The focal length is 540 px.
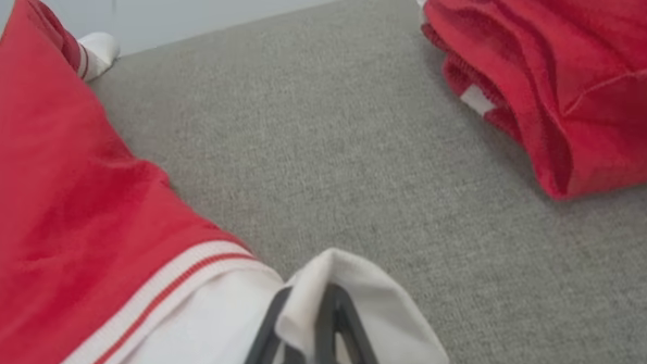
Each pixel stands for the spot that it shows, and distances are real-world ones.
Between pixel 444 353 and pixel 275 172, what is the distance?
0.343 ft

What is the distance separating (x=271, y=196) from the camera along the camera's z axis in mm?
196

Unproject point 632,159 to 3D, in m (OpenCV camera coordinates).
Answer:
(0.087, -0.006, 0.151)

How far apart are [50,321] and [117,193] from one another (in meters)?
0.054

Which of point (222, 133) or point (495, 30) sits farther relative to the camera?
point (222, 133)

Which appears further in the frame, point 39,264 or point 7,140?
point 7,140

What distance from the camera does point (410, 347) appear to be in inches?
4.83

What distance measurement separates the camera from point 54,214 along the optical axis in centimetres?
17.6

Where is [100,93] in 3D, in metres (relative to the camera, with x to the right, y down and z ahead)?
(-0.123, -0.047, 0.308)

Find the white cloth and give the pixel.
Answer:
(374, 308)

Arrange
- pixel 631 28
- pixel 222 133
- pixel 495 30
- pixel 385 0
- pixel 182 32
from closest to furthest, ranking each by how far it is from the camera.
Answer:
1. pixel 631 28
2. pixel 495 30
3. pixel 222 133
4. pixel 385 0
5. pixel 182 32

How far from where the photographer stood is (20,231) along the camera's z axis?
17.1 cm

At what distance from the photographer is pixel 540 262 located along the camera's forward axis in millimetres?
150

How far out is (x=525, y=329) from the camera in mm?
134

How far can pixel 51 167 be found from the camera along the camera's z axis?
18.6cm

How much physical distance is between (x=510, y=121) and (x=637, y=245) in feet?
0.208

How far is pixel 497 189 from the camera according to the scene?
17.7cm

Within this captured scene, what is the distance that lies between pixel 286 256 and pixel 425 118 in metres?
0.085
